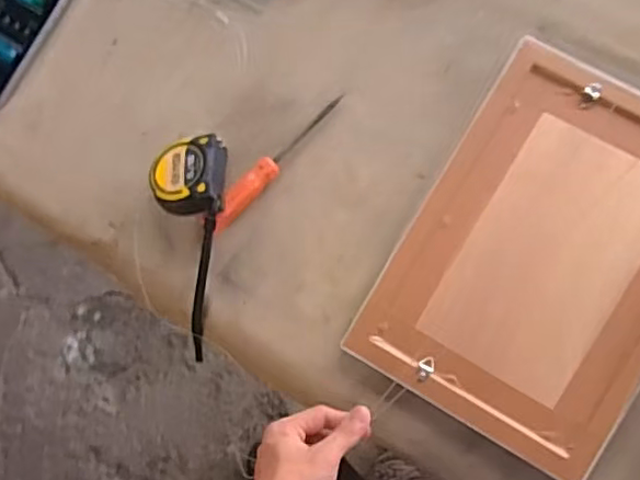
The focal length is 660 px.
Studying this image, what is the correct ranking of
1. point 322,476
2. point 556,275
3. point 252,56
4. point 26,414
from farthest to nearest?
point 26,414
point 252,56
point 556,275
point 322,476

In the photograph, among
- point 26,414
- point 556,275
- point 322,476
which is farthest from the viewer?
point 26,414

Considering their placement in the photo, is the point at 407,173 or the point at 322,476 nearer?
the point at 322,476

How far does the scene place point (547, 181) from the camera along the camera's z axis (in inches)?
23.53

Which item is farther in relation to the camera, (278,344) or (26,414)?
(26,414)

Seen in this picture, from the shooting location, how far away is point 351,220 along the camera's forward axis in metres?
0.630

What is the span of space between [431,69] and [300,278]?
22.9cm

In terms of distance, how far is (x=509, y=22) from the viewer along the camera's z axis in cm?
64.7

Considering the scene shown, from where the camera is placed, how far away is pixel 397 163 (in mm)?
635

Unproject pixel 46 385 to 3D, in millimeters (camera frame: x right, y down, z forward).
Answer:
(-607, 323, 1404)

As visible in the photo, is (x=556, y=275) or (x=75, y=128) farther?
(x=75, y=128)

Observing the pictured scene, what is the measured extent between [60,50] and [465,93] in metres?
0.398

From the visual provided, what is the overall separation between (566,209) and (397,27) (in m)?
0.229

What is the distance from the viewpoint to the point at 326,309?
0.613 m

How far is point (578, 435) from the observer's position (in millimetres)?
555

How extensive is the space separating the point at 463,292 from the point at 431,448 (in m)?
0.143

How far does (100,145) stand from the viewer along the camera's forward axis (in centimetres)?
64.4

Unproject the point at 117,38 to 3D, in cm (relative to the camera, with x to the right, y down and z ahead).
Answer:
(-20.4, -19.8, 67.3)

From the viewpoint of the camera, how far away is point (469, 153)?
0.611m

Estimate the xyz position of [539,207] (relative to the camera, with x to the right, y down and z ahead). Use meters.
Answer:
(0.190, -0.026, 0.594)

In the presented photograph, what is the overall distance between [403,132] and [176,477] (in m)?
1.002

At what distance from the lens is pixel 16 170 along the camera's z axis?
0.654m

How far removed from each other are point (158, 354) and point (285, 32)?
0.914m
